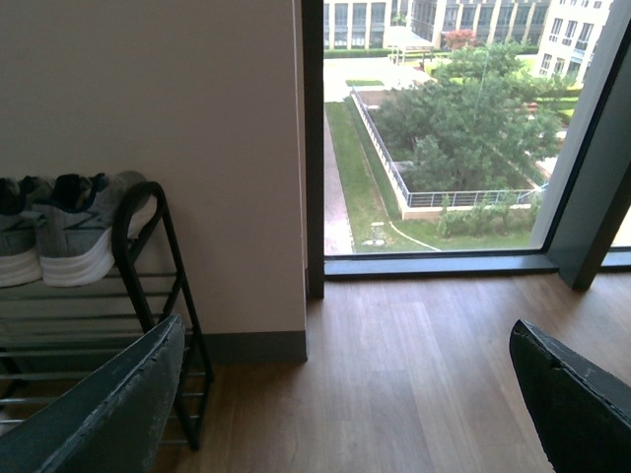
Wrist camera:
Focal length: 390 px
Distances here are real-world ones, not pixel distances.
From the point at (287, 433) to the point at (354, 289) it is 0.501 m.
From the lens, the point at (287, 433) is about 0.846 m away.
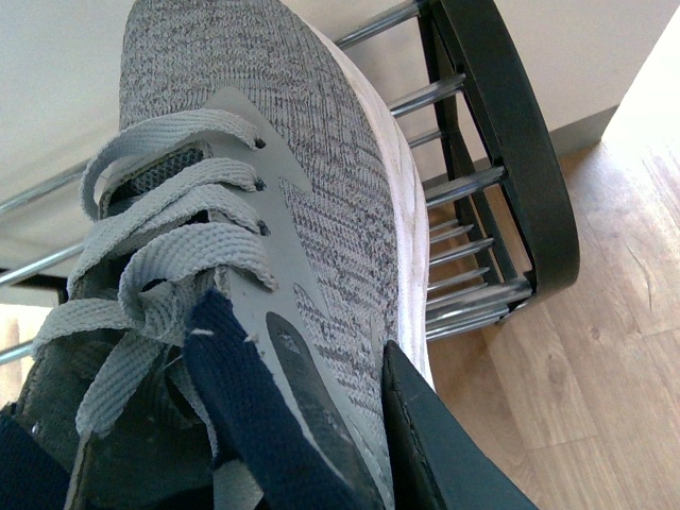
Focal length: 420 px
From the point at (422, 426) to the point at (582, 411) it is 0.635 m.
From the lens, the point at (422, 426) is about 0.068 m away.
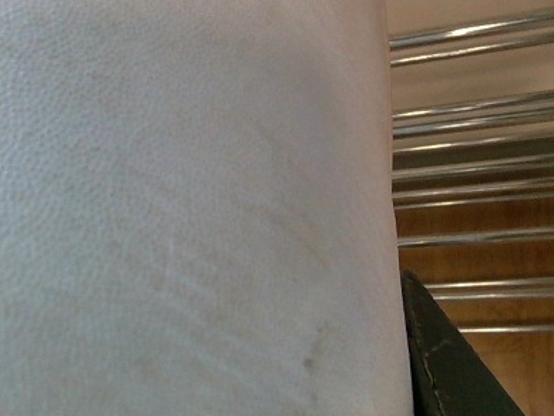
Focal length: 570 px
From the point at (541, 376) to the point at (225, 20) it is 0.599 m.
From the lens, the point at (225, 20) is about 0.066 m away.
